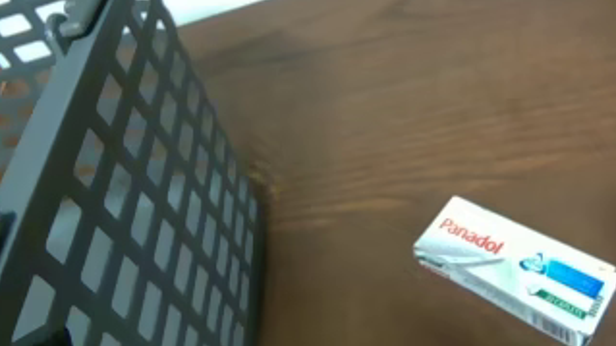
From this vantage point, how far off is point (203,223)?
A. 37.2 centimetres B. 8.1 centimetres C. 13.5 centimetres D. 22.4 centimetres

A

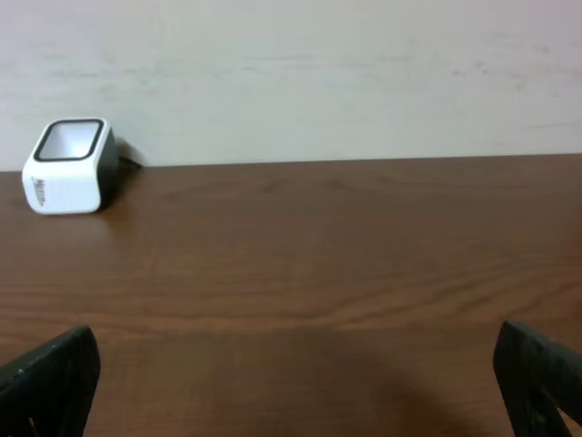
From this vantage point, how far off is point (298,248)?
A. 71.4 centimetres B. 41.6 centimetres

B

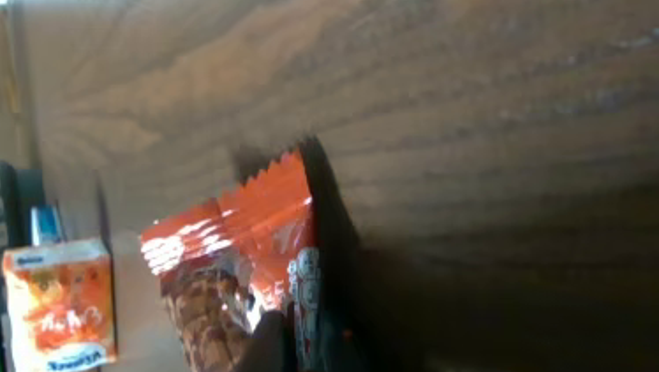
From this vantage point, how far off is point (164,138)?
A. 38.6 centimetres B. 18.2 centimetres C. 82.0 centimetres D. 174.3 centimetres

B

